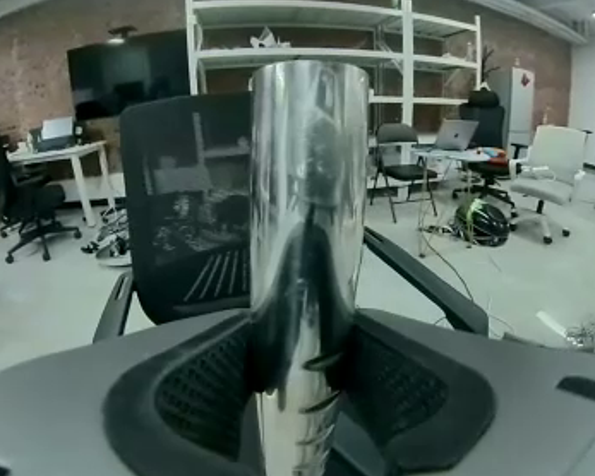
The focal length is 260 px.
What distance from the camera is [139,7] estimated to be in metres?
1.855

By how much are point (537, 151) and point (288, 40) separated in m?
2.786

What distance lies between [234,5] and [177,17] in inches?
36.23

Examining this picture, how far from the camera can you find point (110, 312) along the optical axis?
0.396 m

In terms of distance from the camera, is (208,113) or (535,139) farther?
(535,139)

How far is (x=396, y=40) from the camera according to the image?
2468 mm

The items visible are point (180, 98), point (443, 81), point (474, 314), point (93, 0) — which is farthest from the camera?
point (443, 81)

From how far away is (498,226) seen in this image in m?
1.736

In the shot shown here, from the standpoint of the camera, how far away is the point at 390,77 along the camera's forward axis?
2692 millimetres

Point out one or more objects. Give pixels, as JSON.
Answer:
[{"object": "wand", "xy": [302, 266]}]

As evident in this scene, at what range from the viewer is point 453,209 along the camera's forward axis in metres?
2.320

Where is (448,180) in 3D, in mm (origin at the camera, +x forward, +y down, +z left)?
(3034, -683, -1959)

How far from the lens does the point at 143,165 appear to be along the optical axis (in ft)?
1.534

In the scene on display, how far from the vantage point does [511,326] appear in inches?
43.94

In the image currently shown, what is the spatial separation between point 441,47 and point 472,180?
1.840 metres

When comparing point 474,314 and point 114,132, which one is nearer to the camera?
point 474,314

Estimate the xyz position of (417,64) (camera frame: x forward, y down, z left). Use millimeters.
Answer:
(2423, -1968, -1424)

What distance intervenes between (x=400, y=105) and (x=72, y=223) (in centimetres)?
399.9
